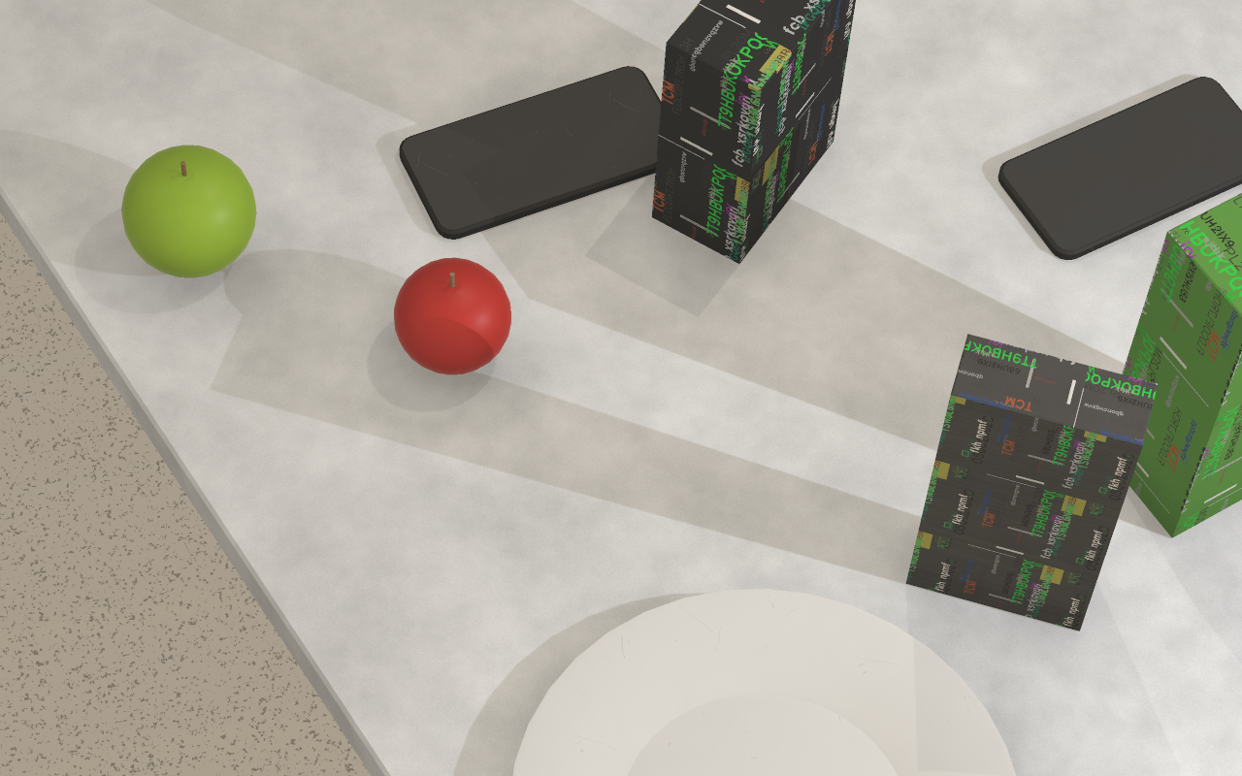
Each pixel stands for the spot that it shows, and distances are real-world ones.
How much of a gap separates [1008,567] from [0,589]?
39.55 inches

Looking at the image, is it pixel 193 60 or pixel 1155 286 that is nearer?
pixel 1155 286

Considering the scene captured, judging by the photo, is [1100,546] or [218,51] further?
[218,51]

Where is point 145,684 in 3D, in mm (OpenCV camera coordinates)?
(-350, 218, 2306)

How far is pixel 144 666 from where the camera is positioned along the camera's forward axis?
2.31 m

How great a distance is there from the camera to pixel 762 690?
1590 mm

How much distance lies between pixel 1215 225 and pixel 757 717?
1.099 ft

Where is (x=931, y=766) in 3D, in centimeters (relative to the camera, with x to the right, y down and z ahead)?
(15.5, 18.9, 156.5)

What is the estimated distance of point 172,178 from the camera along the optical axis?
1674 mm

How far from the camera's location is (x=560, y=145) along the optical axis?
176.9 cm

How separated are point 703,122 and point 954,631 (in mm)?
299

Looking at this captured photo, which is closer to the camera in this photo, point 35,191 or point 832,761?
point 832,761

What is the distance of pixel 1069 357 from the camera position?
1.72 m

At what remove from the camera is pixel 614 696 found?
157.7 cm

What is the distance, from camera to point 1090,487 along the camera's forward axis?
1510mm

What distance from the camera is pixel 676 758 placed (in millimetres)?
1568

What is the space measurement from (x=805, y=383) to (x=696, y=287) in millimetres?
85
